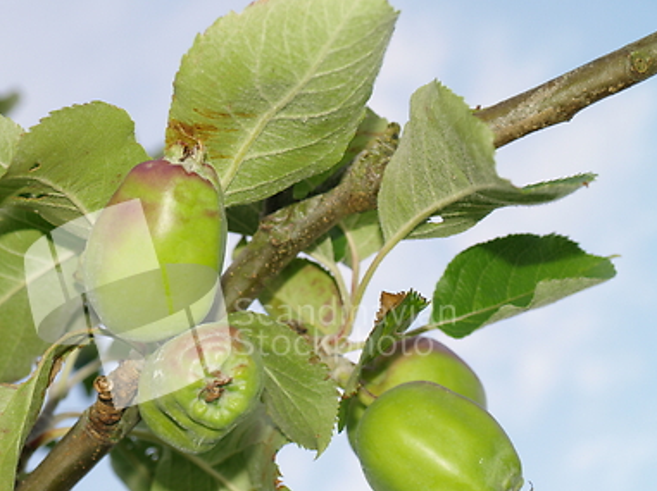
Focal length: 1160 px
How far is the green leaf at [19, 161] from me, looking through this camera, in cm? Answer in JSON.

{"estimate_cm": 20}

What's the depth to the small unripe apple at [157, 252], in cm? Answer in JSON.

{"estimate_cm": 18}

Work out whether the brown branch at [306, 223] or point [123, 288] is the more distant one. Answer in JSON.

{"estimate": "brown branch at [306, 223]"}

